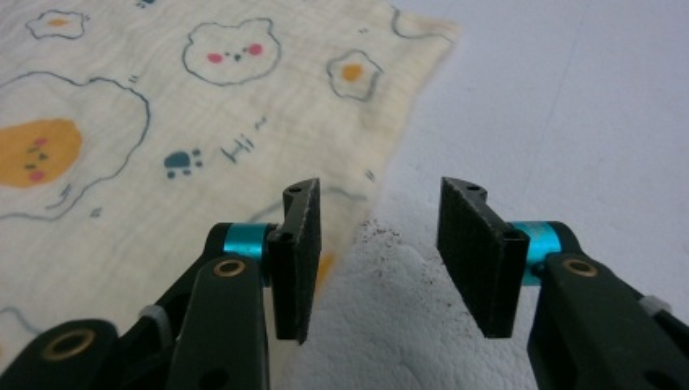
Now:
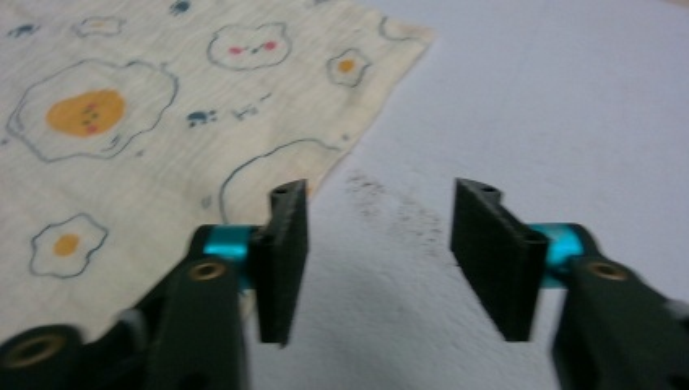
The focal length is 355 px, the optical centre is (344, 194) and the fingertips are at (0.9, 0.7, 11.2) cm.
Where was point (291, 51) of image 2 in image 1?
[281, 55]
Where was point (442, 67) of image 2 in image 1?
[471, 72]
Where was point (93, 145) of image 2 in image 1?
[36, 200]
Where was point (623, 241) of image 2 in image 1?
out of view
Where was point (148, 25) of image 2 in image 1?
[113, 21]
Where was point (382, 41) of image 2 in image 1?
[394, 40]
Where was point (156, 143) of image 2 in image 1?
[120, 198]
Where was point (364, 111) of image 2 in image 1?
[385, 135]
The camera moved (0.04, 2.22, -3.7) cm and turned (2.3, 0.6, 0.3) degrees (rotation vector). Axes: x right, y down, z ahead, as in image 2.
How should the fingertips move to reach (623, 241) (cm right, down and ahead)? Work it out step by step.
Match in image 1: out of view, so can't triangulate
Depth by eye ≈ 15.0 cm
Right of the camera = (x - centre x) · depth / focal length = (623 - 344) · 15.0 / 355 = 11.8 cm
Down from the camera = (y - centre y) · depth / focal length = (241 - 194) · 15.0 / 355 = 2.0 cm
From the fingertips = (right, down, depth) - fingertips = (11.8, 2.0, 15.0) - (0.9, 0.7, 11.2) = (10.9, 1.3, 3.8) cm
Between the fingers? no
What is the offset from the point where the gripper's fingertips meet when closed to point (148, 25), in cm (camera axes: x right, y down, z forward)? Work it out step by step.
Match in image 1: (113, 21)
Lens distortion: small
Without the rotation = (113, 21) rotated by (-2.3, -0.6, -0.3) degrees = (111, 38)
Parallax in x = 111 - 148 = -37 px
Pixels from centre = 111 - 344 = -233 px
Depth = (focal length · move right - pixels from centre · move ahead) / parallax = (355 · 0.04 - (-233) · (-3.7)) / (-37) = (14.2 - 862.1) / (-37) = -847.9 / (-37) = 22.9 cm
Right of the camera ≈ -12.8 cm
Down from the camera ≈ -11.1 cm
From the fingertips = (right, down, depth) - fingertips = (-12.8, -11.1, 22.9) - (0.9, 0.7, 11.2) = (-13.7, -11.8, 11.7) cm
Between the fingers? no
